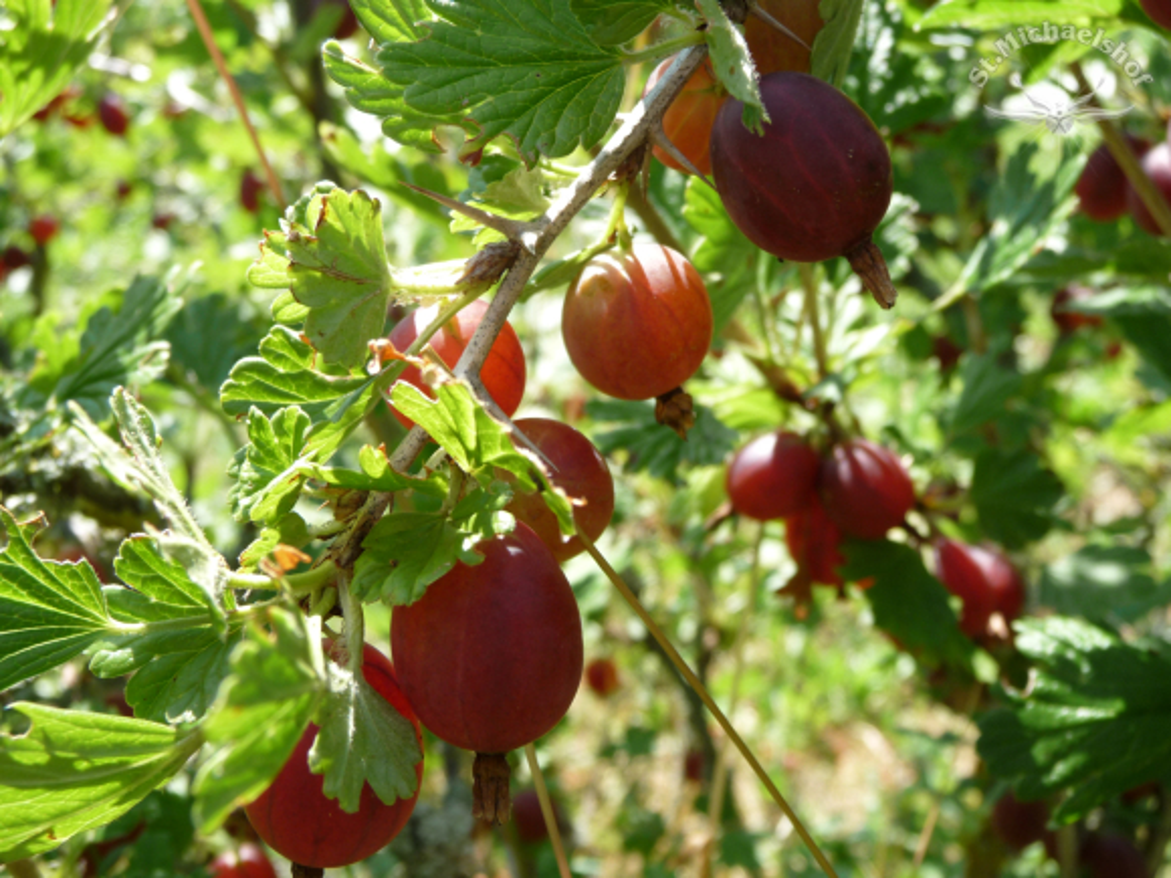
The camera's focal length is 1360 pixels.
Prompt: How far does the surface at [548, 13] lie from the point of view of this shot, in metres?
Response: 0.150 m

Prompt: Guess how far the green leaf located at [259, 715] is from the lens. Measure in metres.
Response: 0.114 m

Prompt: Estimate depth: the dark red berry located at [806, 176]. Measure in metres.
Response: 0.142 m

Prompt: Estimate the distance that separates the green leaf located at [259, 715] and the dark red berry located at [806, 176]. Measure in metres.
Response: 0.077 m

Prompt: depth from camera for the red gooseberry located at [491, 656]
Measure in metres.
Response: 0.136 m

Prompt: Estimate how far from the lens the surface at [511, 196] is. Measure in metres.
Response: 0.157 m

